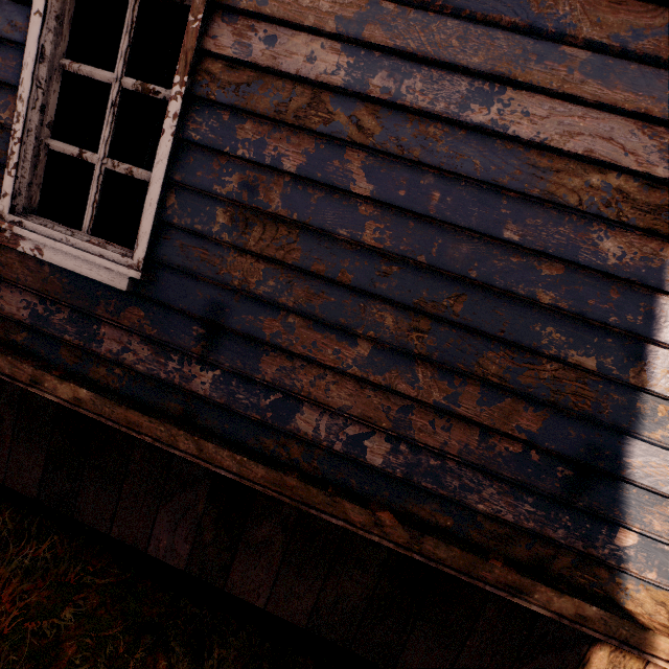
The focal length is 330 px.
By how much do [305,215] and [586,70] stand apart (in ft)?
4.43

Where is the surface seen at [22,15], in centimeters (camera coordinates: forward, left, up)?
(180, 168, 172)

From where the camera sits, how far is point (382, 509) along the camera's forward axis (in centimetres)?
174

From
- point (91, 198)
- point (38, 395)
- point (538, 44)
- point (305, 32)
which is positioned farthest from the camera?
point (38, 395)

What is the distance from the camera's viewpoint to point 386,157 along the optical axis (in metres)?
1.59

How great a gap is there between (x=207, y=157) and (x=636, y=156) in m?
1.97

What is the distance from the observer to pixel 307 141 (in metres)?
1.64

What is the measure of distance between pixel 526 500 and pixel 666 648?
2.79ft

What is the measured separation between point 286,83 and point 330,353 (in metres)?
1.35

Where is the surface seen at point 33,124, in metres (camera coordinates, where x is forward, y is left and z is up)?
(1.86, 1.67, 1.17)

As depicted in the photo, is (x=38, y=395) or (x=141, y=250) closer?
(x=141, y=250)

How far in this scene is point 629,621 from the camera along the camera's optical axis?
61.2 inches

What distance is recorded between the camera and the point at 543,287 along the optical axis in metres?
1.54

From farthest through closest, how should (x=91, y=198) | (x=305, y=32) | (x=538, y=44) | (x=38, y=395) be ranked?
(x=38, y=395), (x=91, y=198), (x=305, y=32), (x=538, y=44)

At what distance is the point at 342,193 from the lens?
165 centimetres

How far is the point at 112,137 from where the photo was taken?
73.5 inches

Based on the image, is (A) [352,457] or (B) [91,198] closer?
(A) [352,457]

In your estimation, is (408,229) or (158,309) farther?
(158,309)

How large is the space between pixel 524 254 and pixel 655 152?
640mm

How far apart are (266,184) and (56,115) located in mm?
1365

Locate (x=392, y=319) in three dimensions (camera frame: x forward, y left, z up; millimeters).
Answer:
(1672, -290, 76)

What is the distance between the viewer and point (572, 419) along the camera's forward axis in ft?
5.24

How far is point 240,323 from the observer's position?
1793 mm
